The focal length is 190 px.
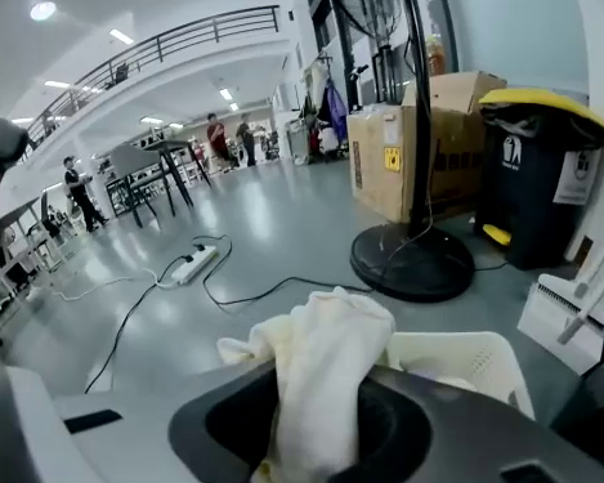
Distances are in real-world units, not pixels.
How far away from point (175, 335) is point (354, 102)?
3074 millimetres

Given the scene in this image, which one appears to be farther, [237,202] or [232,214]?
[237,202]

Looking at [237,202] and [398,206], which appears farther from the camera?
[237,202]

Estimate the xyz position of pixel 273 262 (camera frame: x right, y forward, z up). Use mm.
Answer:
(-106, 720, -76)

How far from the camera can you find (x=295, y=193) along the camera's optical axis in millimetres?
1504

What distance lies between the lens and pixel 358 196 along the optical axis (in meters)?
1.104

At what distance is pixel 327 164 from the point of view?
2617 mm

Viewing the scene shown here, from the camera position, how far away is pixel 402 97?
60.83 inches

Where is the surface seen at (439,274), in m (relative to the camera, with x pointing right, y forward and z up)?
(0.381, 0.465, -0.086)

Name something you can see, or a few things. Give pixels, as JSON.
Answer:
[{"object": "cream cloth", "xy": [321, 379]}]

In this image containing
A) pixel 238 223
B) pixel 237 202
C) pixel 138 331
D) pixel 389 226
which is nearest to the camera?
pixel 138 331

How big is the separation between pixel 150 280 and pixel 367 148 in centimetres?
116.5

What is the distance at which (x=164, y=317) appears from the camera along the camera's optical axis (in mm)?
530

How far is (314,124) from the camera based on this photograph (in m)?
2.958

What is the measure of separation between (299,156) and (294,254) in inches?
106.98

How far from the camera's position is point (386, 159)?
2.399 ft

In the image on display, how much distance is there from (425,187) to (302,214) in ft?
2.281

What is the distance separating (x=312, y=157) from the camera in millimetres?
2903
